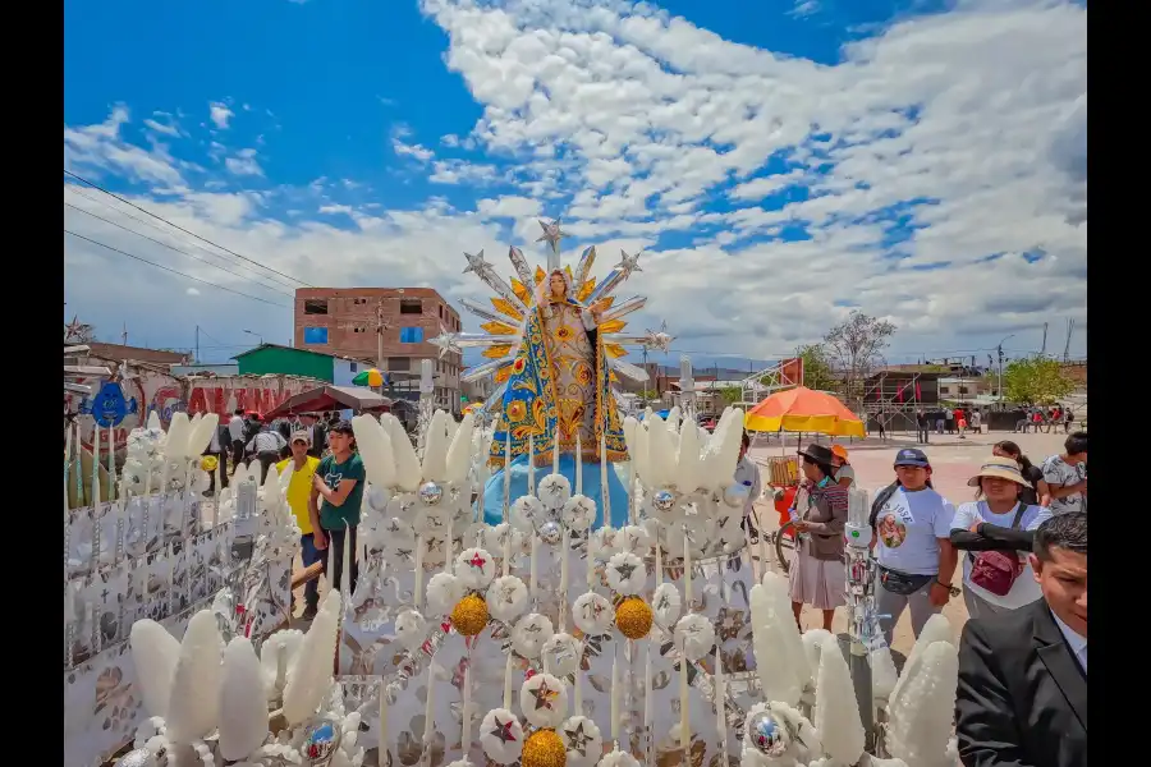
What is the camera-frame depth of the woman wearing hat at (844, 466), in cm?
423.2
